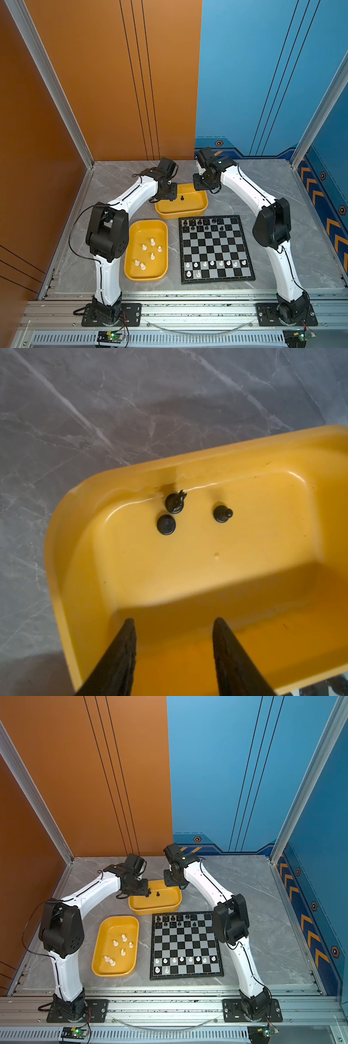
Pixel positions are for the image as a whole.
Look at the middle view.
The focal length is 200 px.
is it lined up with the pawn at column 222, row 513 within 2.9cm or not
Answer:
no
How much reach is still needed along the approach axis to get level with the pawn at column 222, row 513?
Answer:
approximately 106mm
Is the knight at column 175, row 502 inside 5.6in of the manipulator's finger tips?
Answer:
yes
